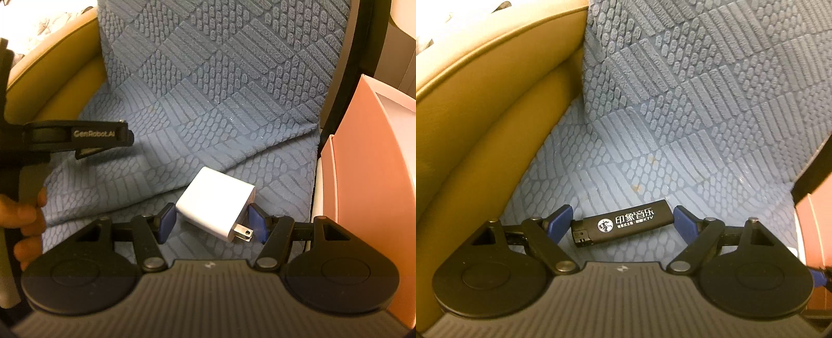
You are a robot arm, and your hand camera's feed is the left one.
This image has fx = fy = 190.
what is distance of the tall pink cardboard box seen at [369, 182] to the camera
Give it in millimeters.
Looks like 102mm.
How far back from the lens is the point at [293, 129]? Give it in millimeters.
229mm from the camera.
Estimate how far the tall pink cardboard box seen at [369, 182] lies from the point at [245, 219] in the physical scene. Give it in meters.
0.11m or so.
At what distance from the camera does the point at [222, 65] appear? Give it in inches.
The camera is 9in from the point at [222, 65].
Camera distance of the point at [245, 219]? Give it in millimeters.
Around 155mm.
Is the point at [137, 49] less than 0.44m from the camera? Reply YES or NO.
YES
